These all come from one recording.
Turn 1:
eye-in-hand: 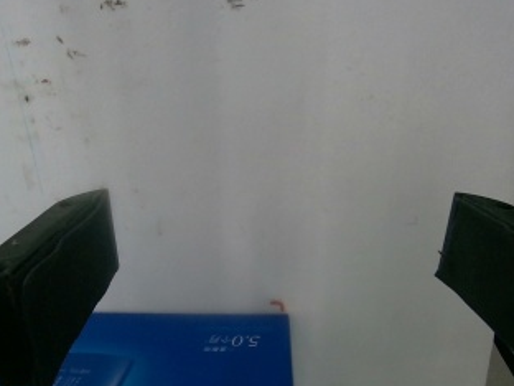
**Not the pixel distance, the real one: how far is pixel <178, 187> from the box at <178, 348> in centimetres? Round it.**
10

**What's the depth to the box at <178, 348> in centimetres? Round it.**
22

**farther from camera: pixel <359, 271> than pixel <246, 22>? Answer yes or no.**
yes

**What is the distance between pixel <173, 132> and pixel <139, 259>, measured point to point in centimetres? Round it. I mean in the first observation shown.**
9

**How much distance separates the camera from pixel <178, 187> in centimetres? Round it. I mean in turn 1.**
22

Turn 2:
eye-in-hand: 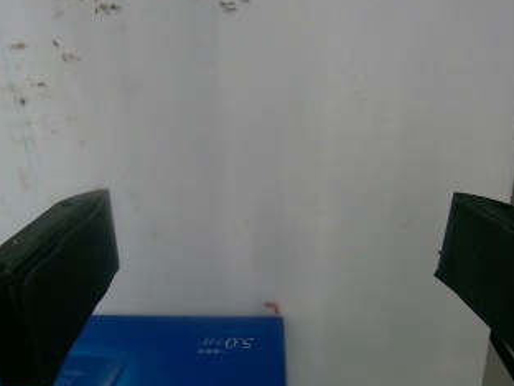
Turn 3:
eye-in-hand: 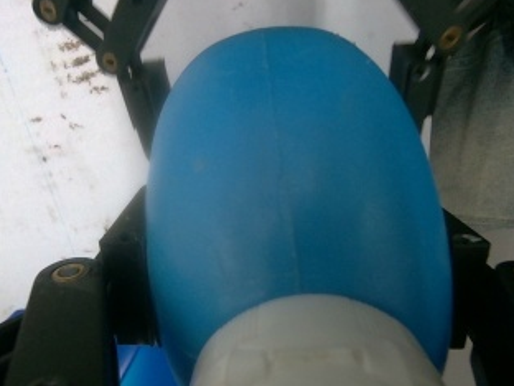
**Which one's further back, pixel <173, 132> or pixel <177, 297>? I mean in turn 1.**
pixel <177, 297>

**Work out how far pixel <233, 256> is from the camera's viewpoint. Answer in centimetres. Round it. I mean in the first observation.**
24

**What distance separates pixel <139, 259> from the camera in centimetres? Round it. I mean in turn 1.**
24

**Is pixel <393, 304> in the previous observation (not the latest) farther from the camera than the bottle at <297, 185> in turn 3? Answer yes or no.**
yes

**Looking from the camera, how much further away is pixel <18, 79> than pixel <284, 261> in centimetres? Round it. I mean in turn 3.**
19

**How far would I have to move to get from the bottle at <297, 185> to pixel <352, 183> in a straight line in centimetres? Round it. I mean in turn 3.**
1

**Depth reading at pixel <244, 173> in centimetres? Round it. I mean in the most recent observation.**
7

